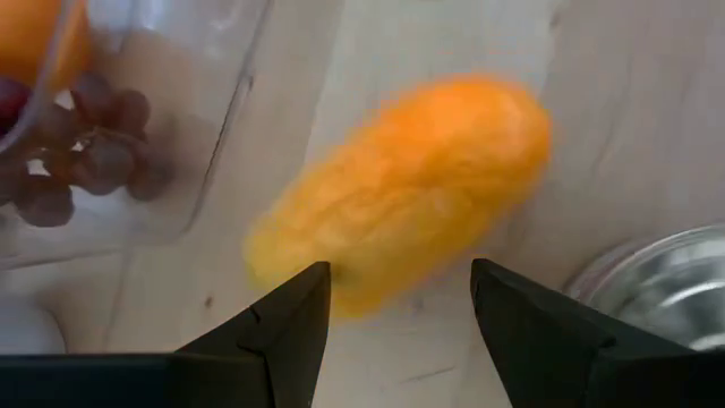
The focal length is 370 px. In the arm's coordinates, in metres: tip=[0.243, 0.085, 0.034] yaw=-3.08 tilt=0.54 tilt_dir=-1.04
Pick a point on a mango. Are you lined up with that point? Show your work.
Mango: at (399, 188)
Where the gripper would land: (404, 270)
Error right in the image ≈ 0.000 m
Error up in the image ≈ 0.025 m
Image right, in the arm's axes = (cos(yaw), sin(yaw)) = (cos(-3.08), sin(-3.08)) = (-0.998, -0.062)
Image up, in the arm's axes = (-sin(yaw), cos(yaw)) = (0.062, -0.998)
Move = error right × image right + error up × image up = 0.000 × (-0.998, -0.062) + 0.025 × (0.062, -0.998) = (0.002, -0.025) m
Target = tip + move = (0.243, 0.085) + (0.002, -0.025) = (0.245, 0.060) m
Distance to move = √(0.002² + (-0.025)²) = 0.025 m
Lined up (within 0.02 m)? 0.025 ≥ 0.02, so no
